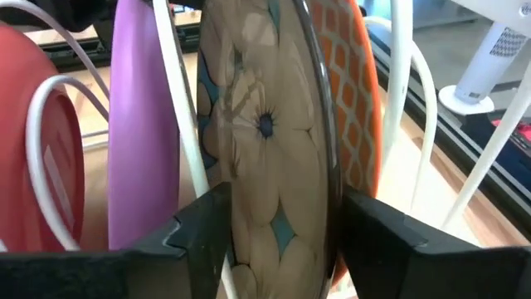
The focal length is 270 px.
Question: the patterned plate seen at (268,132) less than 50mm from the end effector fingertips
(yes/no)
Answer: Yes.

